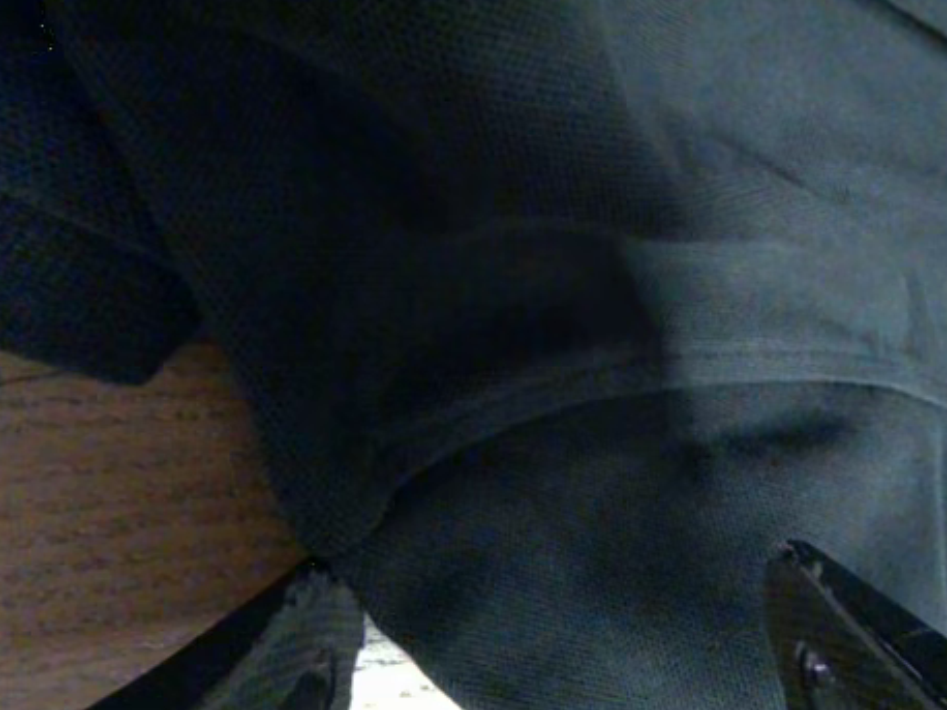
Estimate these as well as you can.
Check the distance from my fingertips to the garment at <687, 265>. 0.056 meters.
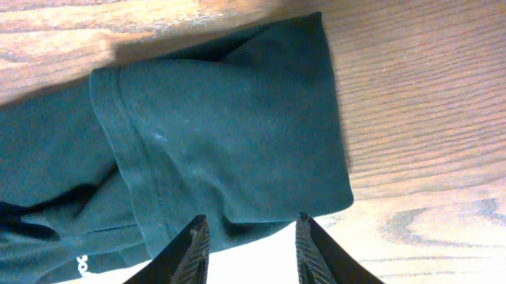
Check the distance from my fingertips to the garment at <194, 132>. 0.105 meters.
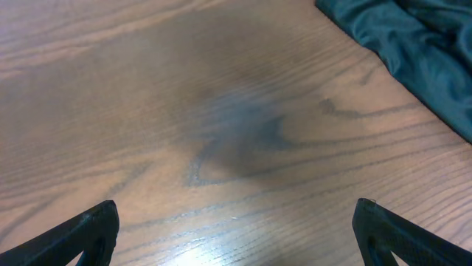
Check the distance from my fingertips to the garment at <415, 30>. 0.297 meters.
